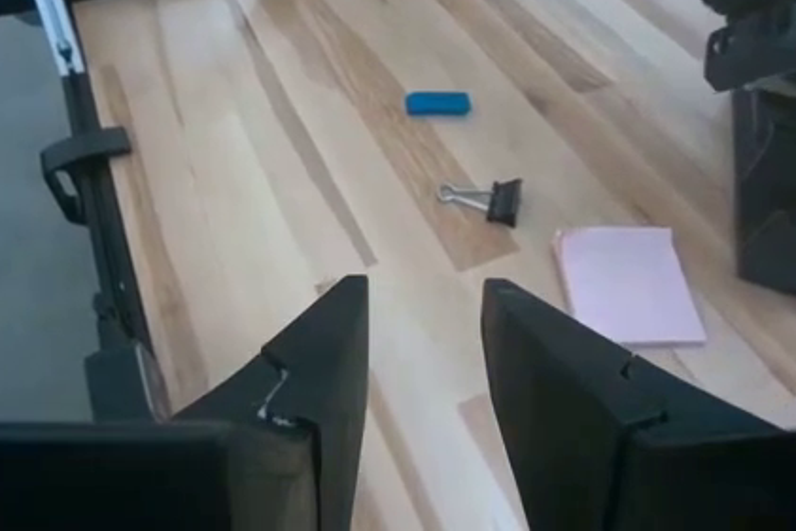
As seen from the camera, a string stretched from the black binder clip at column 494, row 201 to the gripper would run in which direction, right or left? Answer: left
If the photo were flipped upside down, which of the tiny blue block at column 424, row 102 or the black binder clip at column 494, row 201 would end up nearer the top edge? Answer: the black binder clip
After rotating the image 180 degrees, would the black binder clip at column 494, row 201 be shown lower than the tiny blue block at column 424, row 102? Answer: no
